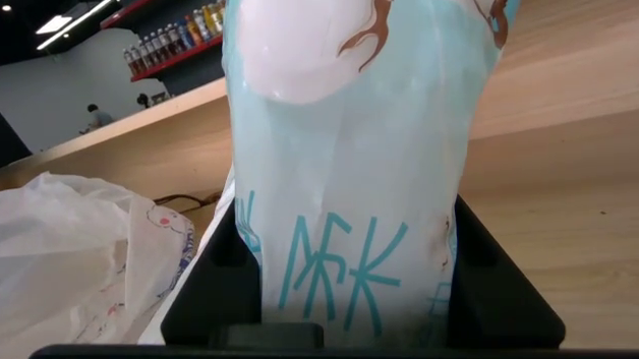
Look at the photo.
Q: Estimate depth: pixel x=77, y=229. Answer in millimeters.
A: The camera is 387 millimeters from pixel x=77, y=229.
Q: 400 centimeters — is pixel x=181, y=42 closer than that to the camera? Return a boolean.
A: true
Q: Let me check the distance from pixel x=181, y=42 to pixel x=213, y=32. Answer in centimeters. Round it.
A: Estimated: 24 centimeters.
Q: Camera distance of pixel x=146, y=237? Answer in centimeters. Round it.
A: Maybe 37 centimeters.
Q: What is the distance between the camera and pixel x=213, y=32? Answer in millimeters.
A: It's about 1966 millimeters away.
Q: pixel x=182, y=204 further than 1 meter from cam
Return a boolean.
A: false
